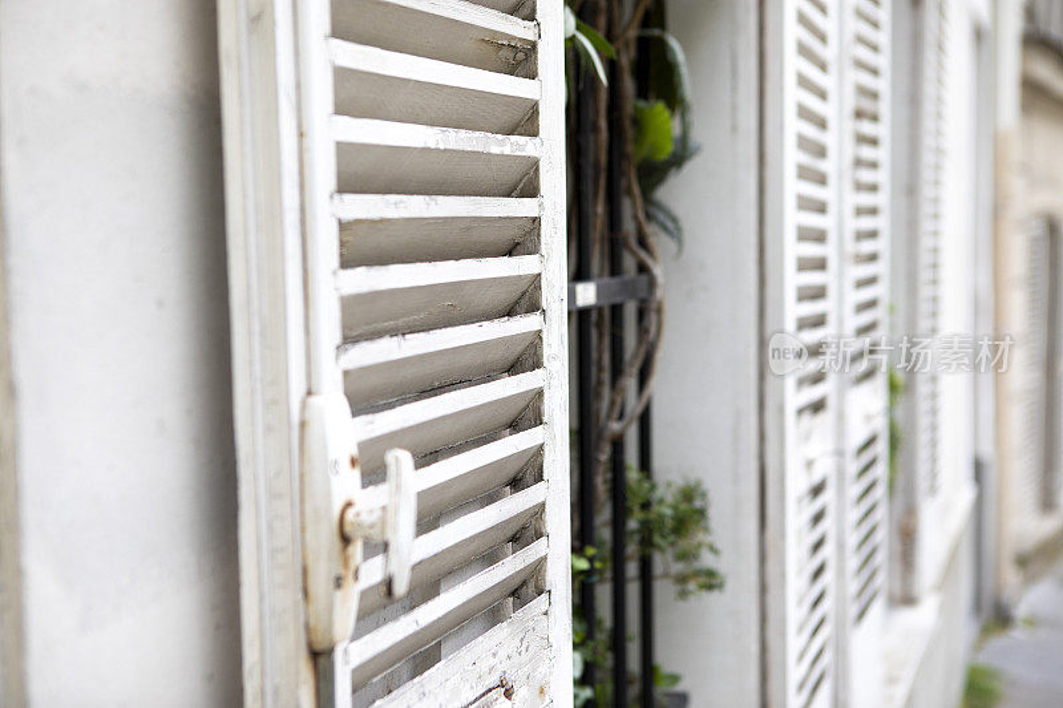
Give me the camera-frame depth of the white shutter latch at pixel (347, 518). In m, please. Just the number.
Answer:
0.903
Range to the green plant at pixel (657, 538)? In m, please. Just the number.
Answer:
1.509
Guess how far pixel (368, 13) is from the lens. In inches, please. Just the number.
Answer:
36.9
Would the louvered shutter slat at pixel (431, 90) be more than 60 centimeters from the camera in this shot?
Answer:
yes
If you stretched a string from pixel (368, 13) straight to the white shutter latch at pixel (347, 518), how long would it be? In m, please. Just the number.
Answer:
0.298
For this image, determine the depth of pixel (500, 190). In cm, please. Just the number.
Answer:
102.8
